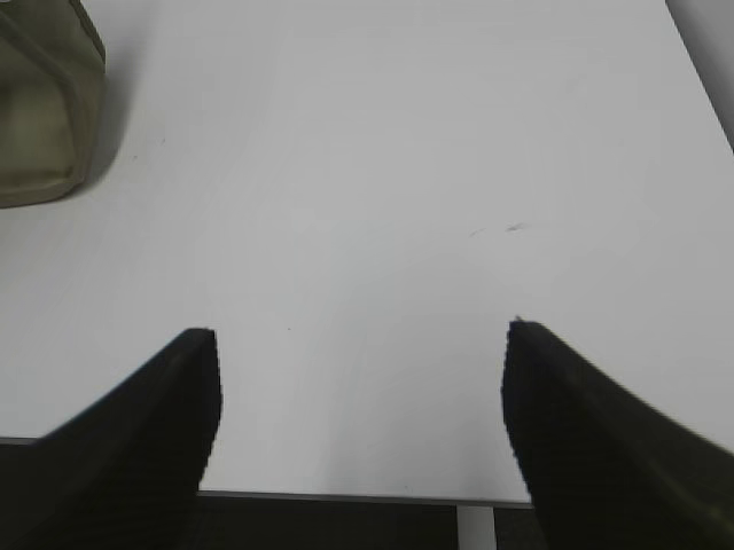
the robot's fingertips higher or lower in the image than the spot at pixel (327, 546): Higher.
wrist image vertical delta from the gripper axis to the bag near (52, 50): 4.2 centimetres up.
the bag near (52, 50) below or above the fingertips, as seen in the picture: Above.
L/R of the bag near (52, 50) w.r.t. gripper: Left.
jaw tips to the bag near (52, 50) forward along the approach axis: 29.0 centimetres.
